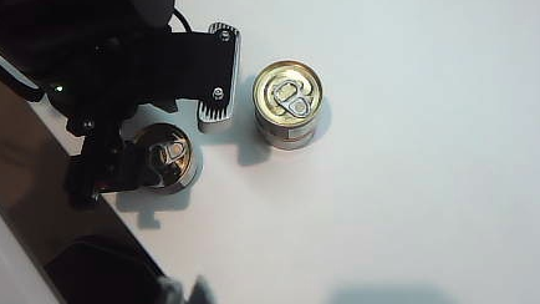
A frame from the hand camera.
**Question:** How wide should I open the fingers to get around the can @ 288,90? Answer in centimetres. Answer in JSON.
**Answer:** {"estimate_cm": 5.0}

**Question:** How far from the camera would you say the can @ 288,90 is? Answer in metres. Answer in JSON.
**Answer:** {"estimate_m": 0.433}

